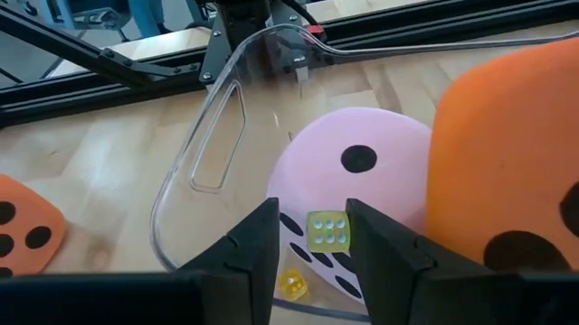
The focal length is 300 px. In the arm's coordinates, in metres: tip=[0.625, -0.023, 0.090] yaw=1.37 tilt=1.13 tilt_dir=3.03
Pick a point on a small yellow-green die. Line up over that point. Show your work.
Small yellow-green die: pixel (327, 231)
Where the gripper would land: (336, 298)
Gap right in the image ≈ 0.003 m
Gap up in the image ≈ -0.010 m, ignoring height (the point only appears above the landing spot because of the viewpoint)
Image right, in the arm's axes = (cos(yaw), sin(yaw)) = (cos(1.37), sin(1.37)) = (0.199, 0.980)
Image up, in the arm's axes = (-sin(yaw), cos(yaw)) = (-0.980, 0.199)
Move = gap right × image right + gap up × image up = 0.003 × (0.199, 0.980) + (-0.010) × (-0.980, 0.199) = (0.010, 0.001) m
Goal = tip + move = (0.625, -0.023) + (0.010, 0.001) = (0.635, -0.022) m
Distance to move = √(0.010² + 0.001²) = 0.010 m
Lined up before moving (within 0.02 m)? 0.010 < 0.02, so yes
